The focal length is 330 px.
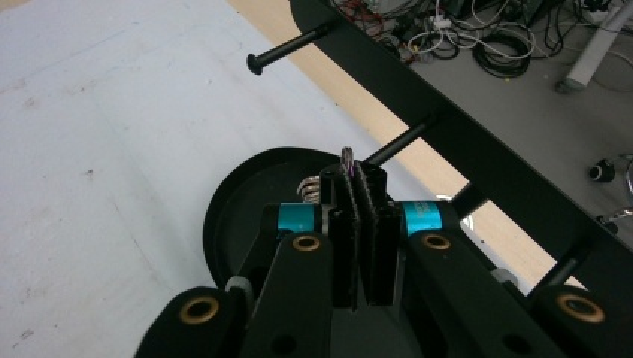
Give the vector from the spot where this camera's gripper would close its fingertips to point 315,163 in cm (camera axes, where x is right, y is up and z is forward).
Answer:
(-0.9, 2.1, 20.0)

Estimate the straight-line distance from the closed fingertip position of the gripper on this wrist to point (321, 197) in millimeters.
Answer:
7

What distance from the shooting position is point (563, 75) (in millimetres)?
1267

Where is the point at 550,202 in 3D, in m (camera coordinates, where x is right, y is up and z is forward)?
(0.078, -0.008, 0.108)

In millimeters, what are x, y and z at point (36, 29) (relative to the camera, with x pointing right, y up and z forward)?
(-359, 192, 414)

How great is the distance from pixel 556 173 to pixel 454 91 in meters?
0.449

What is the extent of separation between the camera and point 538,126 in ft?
3.818

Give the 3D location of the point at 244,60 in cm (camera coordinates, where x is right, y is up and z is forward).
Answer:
(-8.7, 14.3, 39.2)

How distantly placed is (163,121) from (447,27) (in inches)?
54.61

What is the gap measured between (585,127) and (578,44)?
43.5 centimetres

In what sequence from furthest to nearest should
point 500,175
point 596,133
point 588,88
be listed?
point 588,88
point 596,133
point 500,175

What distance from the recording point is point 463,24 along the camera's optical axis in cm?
139.1

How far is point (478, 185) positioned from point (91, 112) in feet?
1.293

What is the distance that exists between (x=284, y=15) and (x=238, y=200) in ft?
0.967

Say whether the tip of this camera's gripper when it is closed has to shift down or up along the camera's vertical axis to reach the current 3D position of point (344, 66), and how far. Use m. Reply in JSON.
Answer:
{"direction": "up", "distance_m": 0.060}

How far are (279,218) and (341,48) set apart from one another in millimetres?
96

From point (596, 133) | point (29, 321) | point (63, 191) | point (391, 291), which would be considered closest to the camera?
point (391, 291)

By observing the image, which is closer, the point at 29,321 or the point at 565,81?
the point at 29,321

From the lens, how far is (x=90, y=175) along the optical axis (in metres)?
0.321

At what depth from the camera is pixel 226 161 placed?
0.328 meters

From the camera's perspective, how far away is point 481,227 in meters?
0.307

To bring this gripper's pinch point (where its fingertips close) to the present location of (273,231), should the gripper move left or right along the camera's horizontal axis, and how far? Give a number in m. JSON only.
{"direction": "left", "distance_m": 0.020}

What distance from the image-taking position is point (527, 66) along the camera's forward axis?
128.5 centimetres

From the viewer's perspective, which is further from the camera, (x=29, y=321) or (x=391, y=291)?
(x=29, y=321)

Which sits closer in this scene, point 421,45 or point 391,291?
point 391,291

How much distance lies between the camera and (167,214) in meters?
0.303

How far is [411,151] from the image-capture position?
1.155 ft
